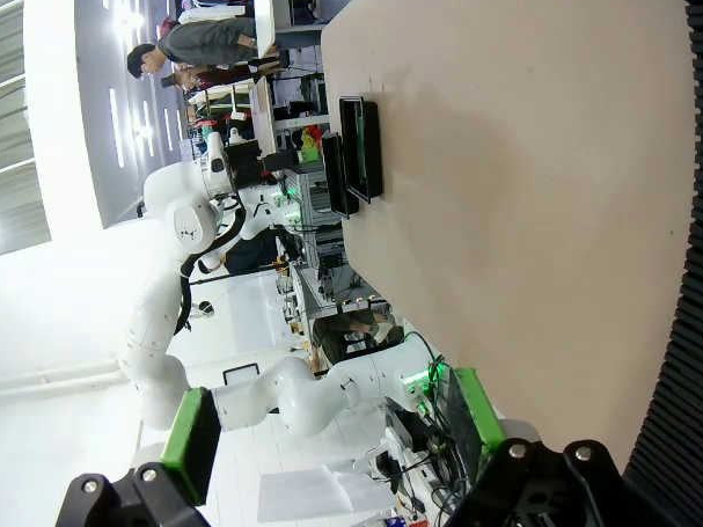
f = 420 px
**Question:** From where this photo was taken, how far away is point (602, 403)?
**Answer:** 30.7 cm

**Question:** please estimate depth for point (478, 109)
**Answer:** 41.1 cm

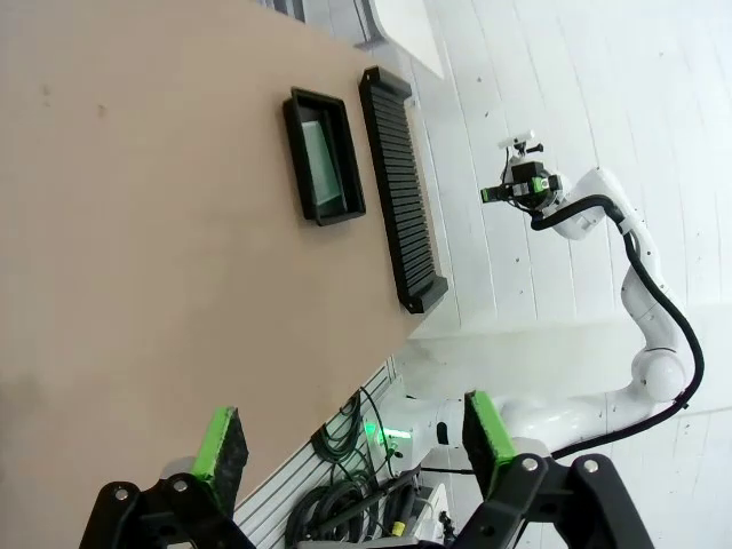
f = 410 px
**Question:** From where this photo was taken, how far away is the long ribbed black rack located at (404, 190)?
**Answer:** 80.4 cm

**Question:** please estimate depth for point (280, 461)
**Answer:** 44.6 cm

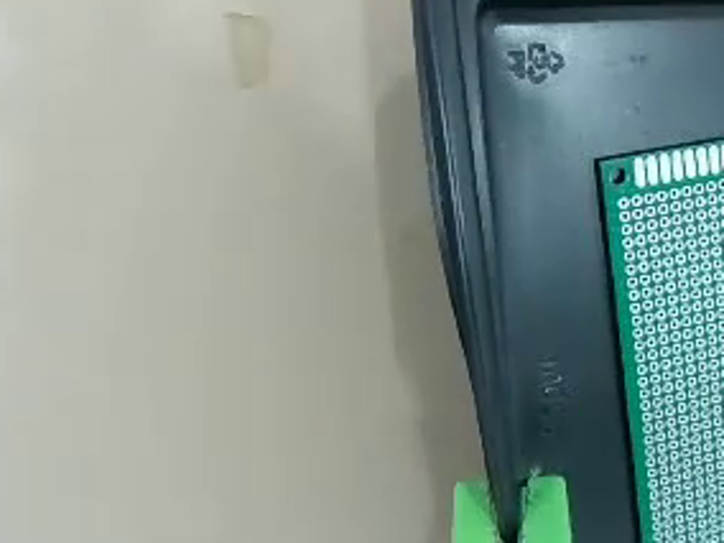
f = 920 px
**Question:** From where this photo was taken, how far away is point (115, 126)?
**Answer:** 15.2 cm

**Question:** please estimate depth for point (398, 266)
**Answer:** 16.1 cm

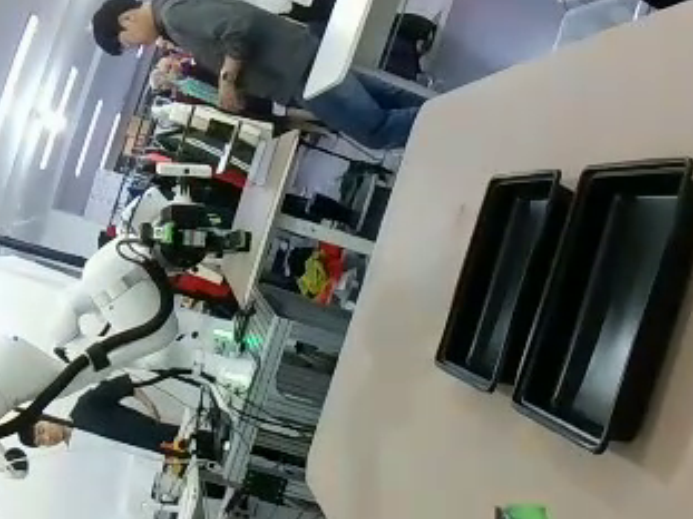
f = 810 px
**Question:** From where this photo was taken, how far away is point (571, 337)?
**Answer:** 58.4 cm

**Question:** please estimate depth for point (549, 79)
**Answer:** 78.4 cm

